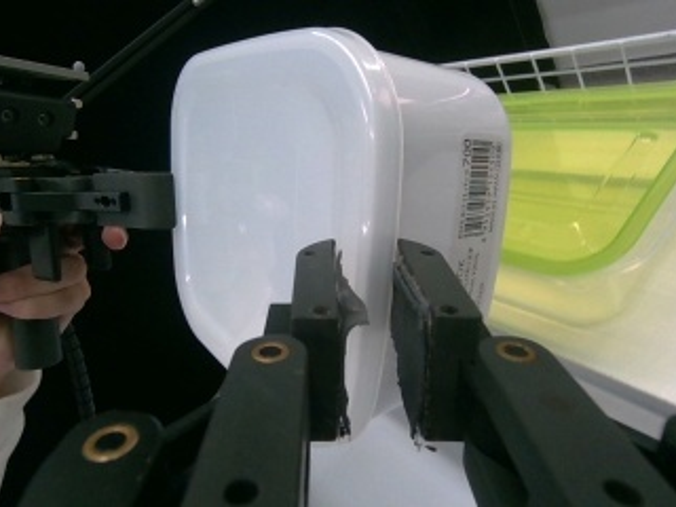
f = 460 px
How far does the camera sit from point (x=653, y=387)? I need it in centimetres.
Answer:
Roughly 16.9 centimetres.
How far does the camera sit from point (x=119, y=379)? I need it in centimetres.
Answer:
Roughly 120.7 centimetres.
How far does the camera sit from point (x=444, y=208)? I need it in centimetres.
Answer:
Roughly 12.2 centimetres.
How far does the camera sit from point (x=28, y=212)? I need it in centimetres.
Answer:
Roughly 18.5 centimetres.
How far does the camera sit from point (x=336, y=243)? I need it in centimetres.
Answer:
Roughly 10.2 centimetres.
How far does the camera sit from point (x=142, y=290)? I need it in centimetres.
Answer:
Roughly 116.1 centimetres.
